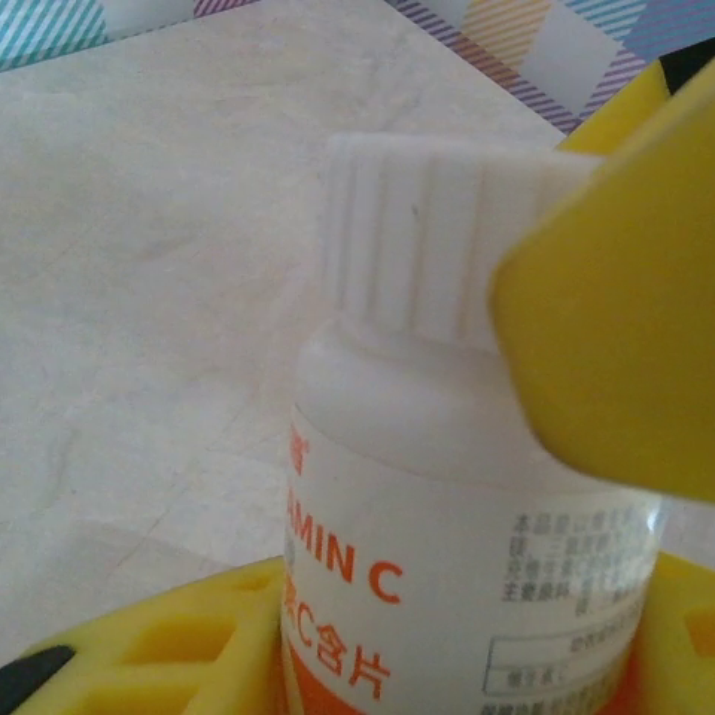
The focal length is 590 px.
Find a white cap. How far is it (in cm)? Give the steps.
Pixel: (425, 212)
Edges: (445, 341), (467, 142)
Size in the image = sqrt((467 - 445)^2 + (341 - 142)^2) = 200 px
True size ≈ 1.8 cm
Distance = focal length * true size / size in the image = 590 * 1.8 / 200 = 5.3 cm
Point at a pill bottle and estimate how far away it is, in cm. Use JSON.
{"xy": [468, 574], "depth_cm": 5.8}
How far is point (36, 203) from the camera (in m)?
0.361
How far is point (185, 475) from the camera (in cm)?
30.5
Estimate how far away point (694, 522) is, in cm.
39.9
